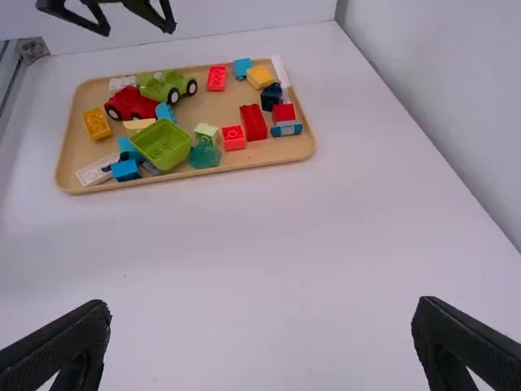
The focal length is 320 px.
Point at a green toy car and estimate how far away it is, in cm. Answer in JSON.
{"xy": [167, 89], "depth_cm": 51.1}
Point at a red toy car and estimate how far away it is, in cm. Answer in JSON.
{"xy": [127, 105], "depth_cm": 50.7}
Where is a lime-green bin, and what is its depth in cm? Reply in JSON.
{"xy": [164, 142], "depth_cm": 46.3}
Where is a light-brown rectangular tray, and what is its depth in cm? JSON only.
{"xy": [216, 109], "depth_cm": 54.3}
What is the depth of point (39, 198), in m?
0.44
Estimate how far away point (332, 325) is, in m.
0.34
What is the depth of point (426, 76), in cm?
52.3
